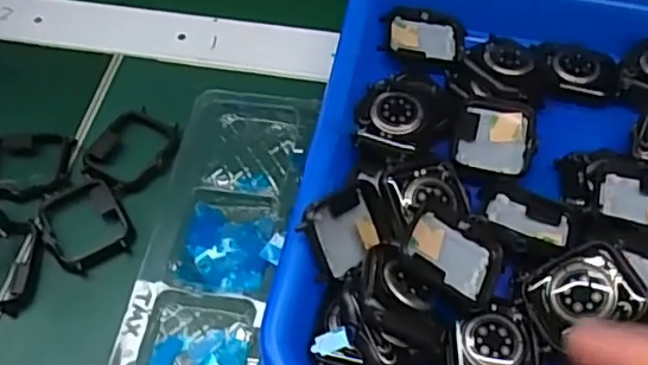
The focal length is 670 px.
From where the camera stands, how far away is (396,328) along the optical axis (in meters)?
0.252

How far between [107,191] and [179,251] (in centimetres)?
5.3

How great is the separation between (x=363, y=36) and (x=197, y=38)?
4.33 inches

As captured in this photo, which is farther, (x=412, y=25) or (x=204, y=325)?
(x=412, y=25)

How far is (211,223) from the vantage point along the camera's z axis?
1.072ft

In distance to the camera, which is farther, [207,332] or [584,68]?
[584,68]

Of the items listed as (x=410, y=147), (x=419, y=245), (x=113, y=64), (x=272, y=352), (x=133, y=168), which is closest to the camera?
(x=272, y=352)

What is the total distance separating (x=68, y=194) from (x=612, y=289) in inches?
9.79

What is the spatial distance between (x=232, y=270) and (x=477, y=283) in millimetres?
111

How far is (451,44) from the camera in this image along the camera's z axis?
363 mm

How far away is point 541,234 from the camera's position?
0.968ft

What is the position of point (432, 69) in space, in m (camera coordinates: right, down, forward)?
(0.057, -0.060, 0.351)

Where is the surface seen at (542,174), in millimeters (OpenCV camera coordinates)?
(104, -4, 316)

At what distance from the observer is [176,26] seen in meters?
0.399

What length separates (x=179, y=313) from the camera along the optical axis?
29.8 centimetres

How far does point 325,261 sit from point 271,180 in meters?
0.077

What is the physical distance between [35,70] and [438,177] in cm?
27.9

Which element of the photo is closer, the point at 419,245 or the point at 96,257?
the point at 419,245

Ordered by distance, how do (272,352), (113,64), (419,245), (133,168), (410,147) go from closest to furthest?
1. (272,352)
2. (419,245)
3. (410,147)
4. (133,168)
5. (113,64)

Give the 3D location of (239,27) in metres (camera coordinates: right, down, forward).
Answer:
(-0.052, -0.094, 0.406)

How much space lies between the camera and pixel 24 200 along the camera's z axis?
334mm

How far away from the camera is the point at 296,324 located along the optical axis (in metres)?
0.261

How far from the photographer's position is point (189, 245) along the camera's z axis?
12.42 inches
